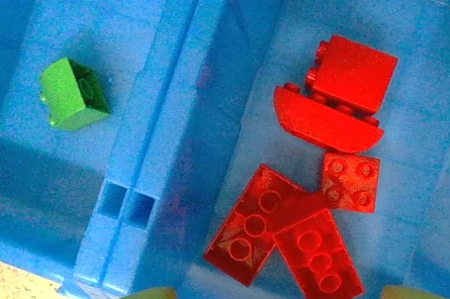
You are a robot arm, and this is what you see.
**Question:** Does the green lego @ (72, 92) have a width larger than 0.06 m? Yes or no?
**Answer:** No.

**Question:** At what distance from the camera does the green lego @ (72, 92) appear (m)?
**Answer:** 0.223

